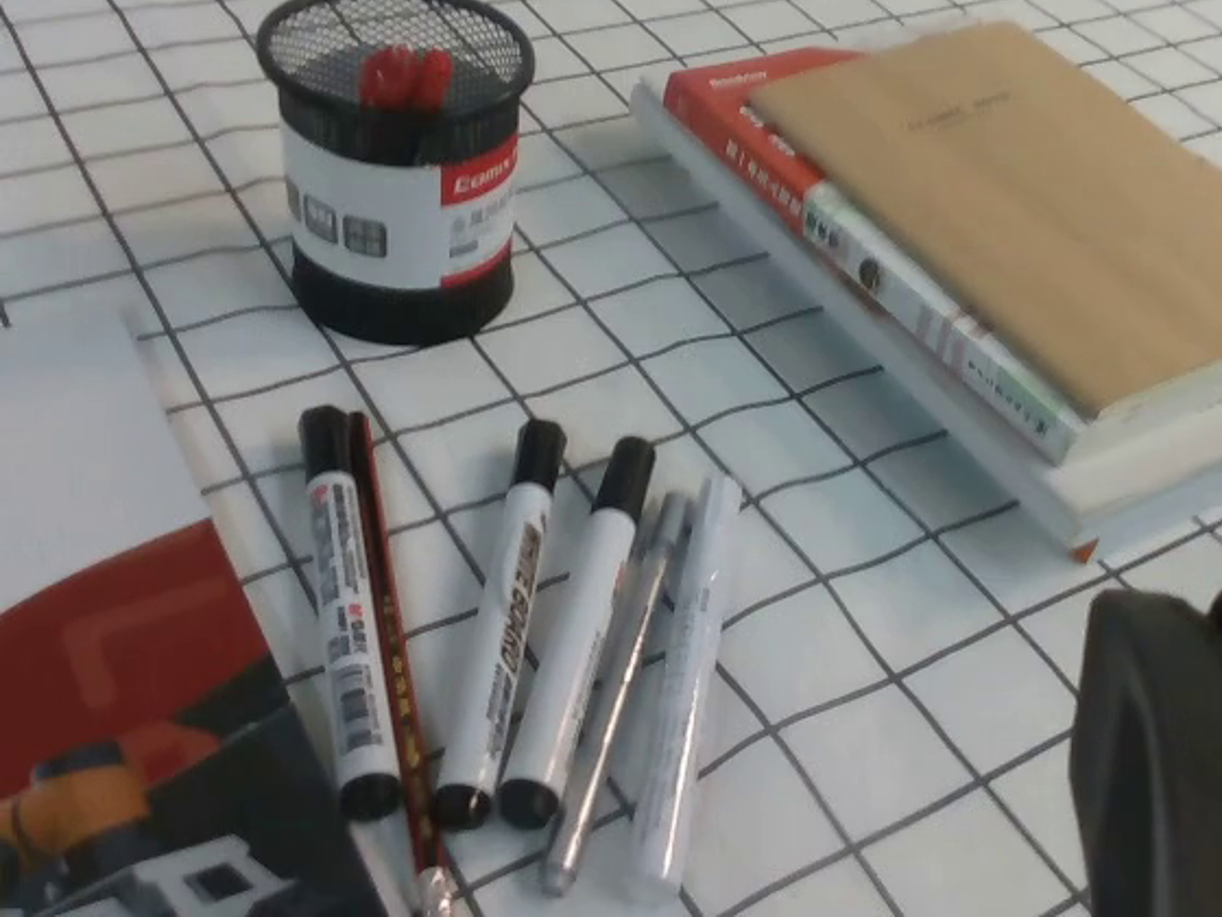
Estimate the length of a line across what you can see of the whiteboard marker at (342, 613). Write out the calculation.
Physical span: about 1.5 cm
Edges: (319, 616), (373, 610)
Span in pixels = sqrt((373 - 319)^2 + (616 - 610)^2) = 54 px
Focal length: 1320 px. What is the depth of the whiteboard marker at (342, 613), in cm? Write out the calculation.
Depth = focal length * physical span / span in pixels = 1320 * 1.5 / 54 = 36.7 cm
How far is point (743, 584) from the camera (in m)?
0.42
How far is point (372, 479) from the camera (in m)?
0.42
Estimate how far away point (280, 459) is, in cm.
43.3
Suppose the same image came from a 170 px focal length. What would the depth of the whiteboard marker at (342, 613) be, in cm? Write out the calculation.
Depth = focal length * physical span / span in pixels = 170 * 1.5 / 54 = 4.7 cm
